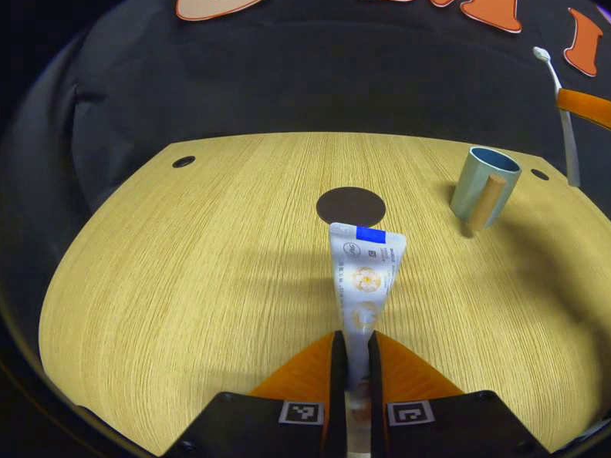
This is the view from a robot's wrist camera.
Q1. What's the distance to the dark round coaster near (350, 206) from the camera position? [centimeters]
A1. ~34.8cm.

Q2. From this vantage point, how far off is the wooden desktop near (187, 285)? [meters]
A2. ~0.265m.

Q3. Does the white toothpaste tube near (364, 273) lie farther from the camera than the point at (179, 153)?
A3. No.

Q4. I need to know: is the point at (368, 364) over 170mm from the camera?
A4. No.

